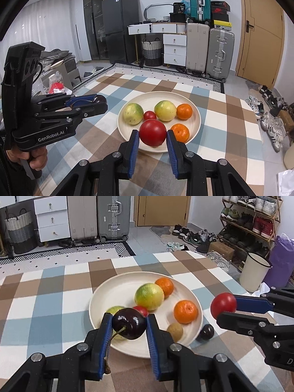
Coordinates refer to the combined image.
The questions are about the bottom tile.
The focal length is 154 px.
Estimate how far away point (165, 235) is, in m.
2.00
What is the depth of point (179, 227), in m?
2.02
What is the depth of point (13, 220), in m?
1.17
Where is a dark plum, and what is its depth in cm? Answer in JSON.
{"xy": [206, 332], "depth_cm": 21.9}
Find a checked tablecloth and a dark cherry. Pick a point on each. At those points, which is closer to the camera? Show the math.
Checked tablecloth: pixel (41, 321), depth ≈ 24.6 cm
Dark cherry: pixel (130, 323), depth ≈ 11.2 cm
Depths: 11.2 < 24.6
Closer to the camera: dark cherry
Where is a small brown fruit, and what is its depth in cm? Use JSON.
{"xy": [175, 331], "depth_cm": 21.3}
